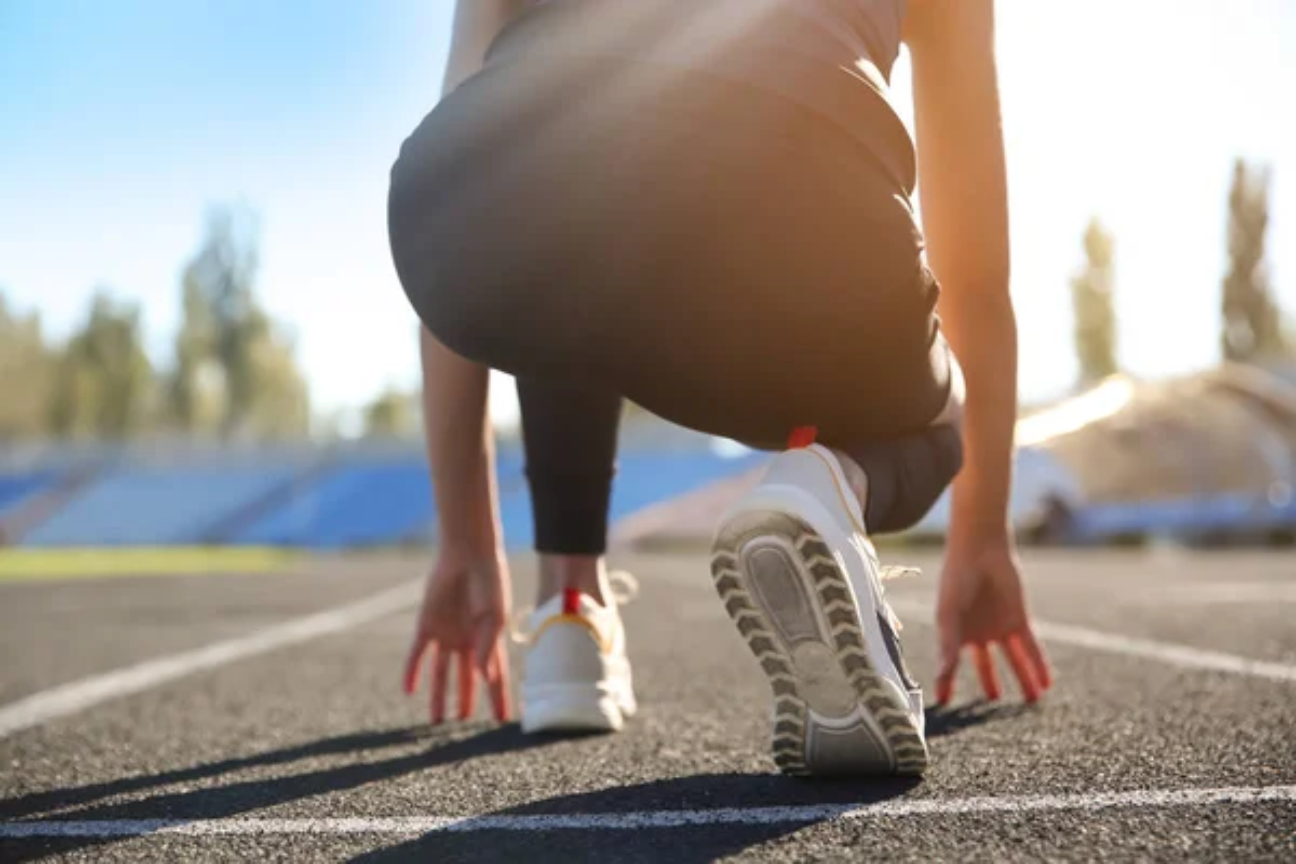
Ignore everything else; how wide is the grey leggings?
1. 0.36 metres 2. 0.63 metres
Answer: 1.
